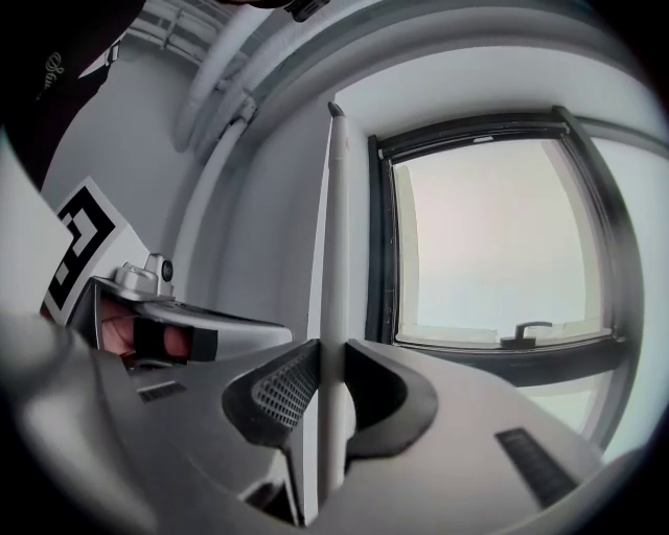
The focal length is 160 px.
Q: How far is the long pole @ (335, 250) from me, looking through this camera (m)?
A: 0.116 meters
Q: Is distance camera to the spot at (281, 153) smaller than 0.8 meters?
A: Yes
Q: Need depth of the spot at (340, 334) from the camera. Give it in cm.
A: 10.3 centimeters
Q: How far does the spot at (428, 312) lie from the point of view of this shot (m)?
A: 0.460 meters
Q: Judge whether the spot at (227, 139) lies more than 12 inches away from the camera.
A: Yes
